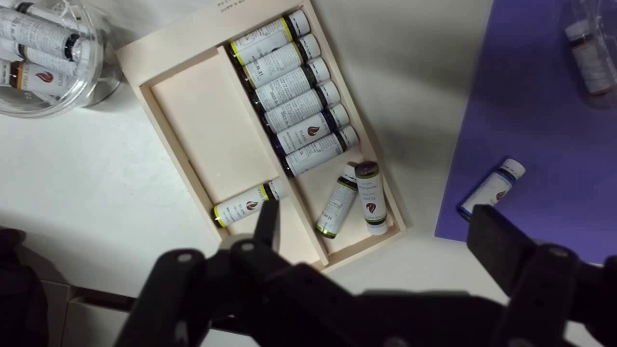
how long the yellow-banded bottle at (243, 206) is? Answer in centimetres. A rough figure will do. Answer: Roughly 7cm at its longest.
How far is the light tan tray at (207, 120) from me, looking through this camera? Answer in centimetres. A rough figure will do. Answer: Approximately 36cm.
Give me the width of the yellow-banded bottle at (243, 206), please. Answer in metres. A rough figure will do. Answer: Around 0.02m across.
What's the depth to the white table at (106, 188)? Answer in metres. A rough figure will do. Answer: It's roughly 0.37m from the lens.
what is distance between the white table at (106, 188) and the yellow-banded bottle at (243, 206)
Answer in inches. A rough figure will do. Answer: Somewhere around 6in.
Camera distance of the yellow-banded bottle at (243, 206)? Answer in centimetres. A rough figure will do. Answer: That's 35cm.
